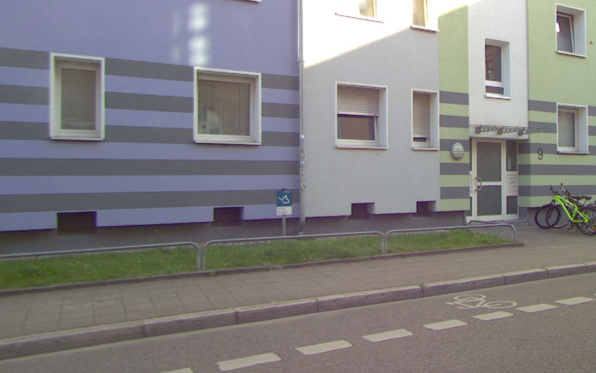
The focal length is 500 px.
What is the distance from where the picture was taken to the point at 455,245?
9191 millimetres

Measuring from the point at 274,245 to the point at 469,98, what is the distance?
6.53m

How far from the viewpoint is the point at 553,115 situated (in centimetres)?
1305

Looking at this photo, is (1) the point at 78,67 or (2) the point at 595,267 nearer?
(2) the point at 595,267

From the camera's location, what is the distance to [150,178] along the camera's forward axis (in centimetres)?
945

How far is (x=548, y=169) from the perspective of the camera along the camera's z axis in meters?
13.0

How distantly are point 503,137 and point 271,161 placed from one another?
6.72 metres

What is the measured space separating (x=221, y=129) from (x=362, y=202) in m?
3.43

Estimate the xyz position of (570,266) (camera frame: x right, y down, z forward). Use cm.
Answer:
(460, 131, 791)

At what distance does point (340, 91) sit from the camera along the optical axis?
36.3ft

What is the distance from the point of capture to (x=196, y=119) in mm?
10120

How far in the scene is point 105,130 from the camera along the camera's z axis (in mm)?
9130

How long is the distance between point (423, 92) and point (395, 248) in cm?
461

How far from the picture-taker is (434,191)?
11.6m

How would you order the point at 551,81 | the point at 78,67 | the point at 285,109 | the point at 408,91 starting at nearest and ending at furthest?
the point at 78,67, the point at 285,109, the point at 408,91, the point at 551,81

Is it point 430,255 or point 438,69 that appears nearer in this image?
point 430,255

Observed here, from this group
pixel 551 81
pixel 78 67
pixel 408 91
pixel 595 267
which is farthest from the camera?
pixel 551 81

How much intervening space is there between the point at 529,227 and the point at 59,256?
398 inches

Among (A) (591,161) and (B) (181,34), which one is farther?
(A) (591,161)

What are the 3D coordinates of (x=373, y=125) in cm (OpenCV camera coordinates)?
(177, -136, 1145)

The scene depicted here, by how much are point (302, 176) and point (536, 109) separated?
278 inches

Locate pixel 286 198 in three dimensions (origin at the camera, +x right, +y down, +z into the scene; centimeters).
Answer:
(-20, 22, 980)

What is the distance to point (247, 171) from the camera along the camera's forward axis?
10.0 m
